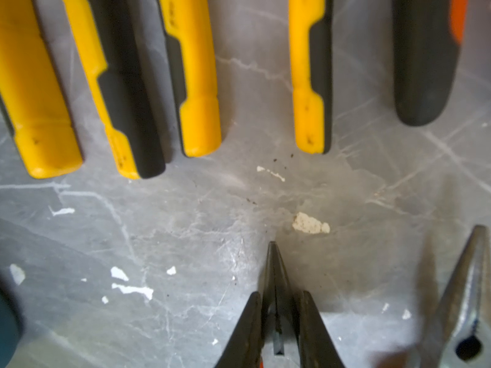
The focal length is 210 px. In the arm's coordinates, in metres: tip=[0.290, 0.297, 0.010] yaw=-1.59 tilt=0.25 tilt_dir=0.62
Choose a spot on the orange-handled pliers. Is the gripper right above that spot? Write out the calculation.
Orange-handled pliers: pixel (273, 264)
Going straight down, the gripper lands at: (277, 303)
Offset right in the image: about -0.001 m
Offset up in the image: about 0.020 m
Image right, in the arm's axes = (cos(yaw), sin(yaw)) = (cos(-1.59), sin(-1.59)) = (-0.019, -1.000)
Image up, in the arm's axes = (-sin(yaw), cos(yaw)) = (1.000, -0.019)
Move = offset right * image right + offset up * image up = -0.001 * (-0.019, -1.000) + 0.020 * (1.000, -0.019) = (0.020, 0.001) m
Goal = tip + move = (0.290, 0.297) + (0.020, 0.001) = (0.310, 0.298) m
Distance to move = sqrt(0.020^2 + 0.001^2) = 0.02002 m
Lined up (within 0.02 m)? 0.02002 >= 0.02, so no
